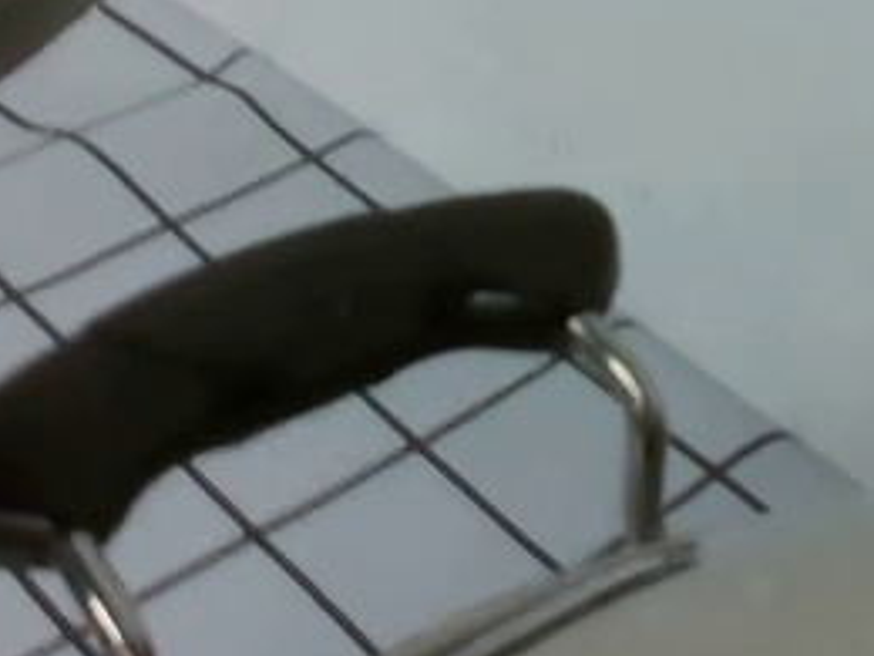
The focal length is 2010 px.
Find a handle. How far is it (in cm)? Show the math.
Position in the image: (236, 348)
Edges: (218, 265), (283, 420)
Span in the image = sqrt((283 - 218)^2 + (420 - 265)^2) = 168 px
Physical span ≈ 1.8 cm
Distance from the camera = focal length * physical span / span in the image = 2010 * 1.8 / 168 = 21.5 cm
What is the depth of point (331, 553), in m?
0.400
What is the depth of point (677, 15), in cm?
39.9
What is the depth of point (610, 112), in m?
0.432
